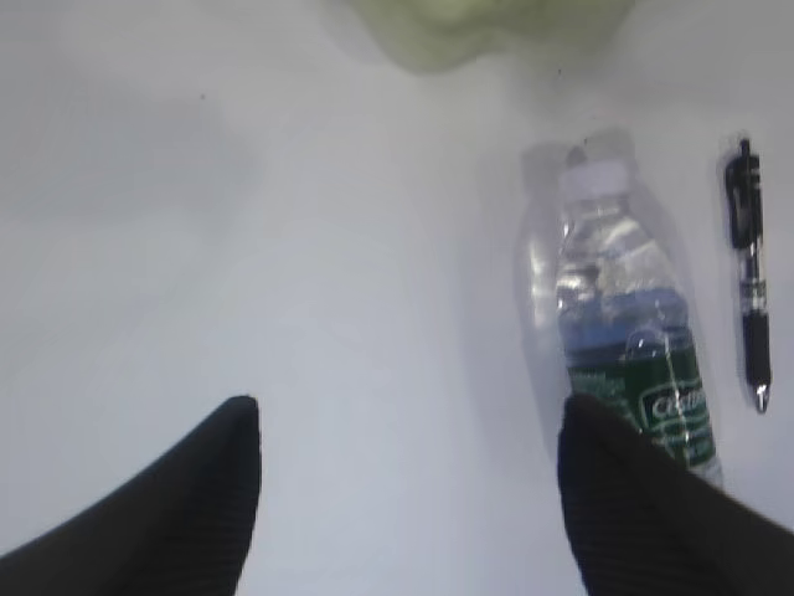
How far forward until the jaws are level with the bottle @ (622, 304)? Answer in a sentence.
Counting only the direction the gripper points, the bottle @ (622, 304) is ahead of the jaw tips by 6.2 inches.
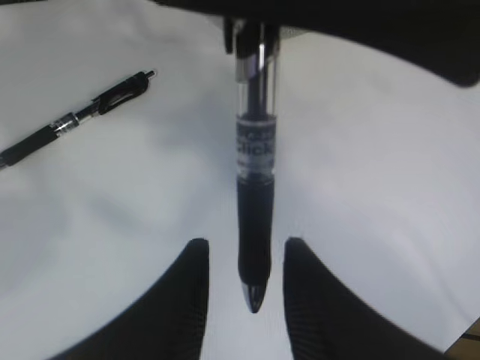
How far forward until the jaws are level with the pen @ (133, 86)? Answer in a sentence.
Counting only the direction the gripper points, the pen @ (133, 86) is ahead of the jaw tips by 8.0 inches.
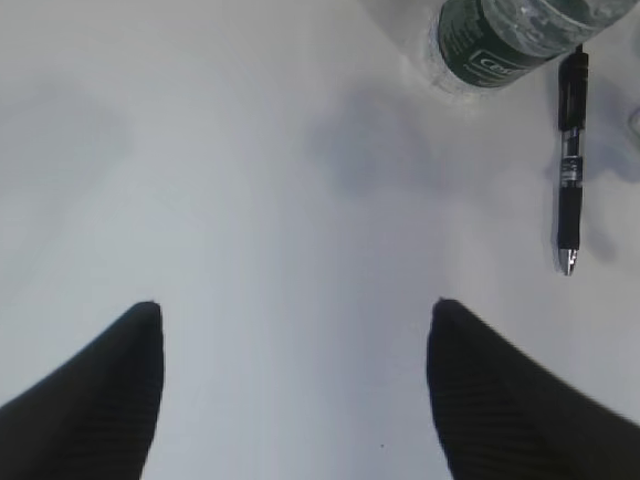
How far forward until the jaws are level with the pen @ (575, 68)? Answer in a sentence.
Counting only the direction the gripper points, the pen @ (575, 68) is ahead of the jaw tips by 9.8 inches.
